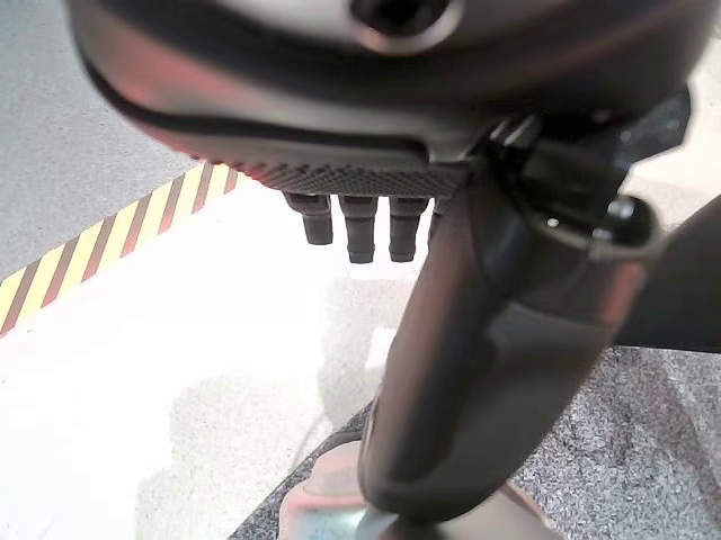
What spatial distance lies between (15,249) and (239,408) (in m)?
0.427

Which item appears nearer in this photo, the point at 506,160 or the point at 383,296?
the point at 506,160

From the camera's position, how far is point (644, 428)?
1.579ft

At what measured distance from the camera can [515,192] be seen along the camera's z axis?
0.056m

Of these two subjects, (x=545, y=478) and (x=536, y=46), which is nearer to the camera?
(x=536, y=46)

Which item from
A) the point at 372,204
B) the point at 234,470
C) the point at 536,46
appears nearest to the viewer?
the point at 536,46

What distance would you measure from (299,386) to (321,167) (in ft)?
1.444

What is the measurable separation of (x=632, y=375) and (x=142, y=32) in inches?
25.19

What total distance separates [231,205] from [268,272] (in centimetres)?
13.7

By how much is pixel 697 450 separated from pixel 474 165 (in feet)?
2.144

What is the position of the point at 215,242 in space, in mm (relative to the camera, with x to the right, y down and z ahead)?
(-252, -64, 531)

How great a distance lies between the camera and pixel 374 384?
1.577 ft

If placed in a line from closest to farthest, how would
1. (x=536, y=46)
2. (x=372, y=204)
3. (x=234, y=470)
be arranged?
(x=536, y=46)
(x=372, y=204)
(x=234, y=470)

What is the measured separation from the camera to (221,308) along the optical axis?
0.495m

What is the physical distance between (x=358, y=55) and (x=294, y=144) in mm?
21

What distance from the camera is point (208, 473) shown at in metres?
0.425

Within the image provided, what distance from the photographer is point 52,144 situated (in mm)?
570

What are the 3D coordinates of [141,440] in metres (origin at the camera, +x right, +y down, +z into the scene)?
(-0.298, 0.198, 0.431)

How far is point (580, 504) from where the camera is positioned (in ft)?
1.437

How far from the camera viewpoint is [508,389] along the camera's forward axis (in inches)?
2.47

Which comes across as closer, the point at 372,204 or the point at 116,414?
the point at 372,204

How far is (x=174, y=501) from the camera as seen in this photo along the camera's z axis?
0.410m

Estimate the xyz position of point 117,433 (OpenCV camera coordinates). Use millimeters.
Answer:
(-329, 190, 432)
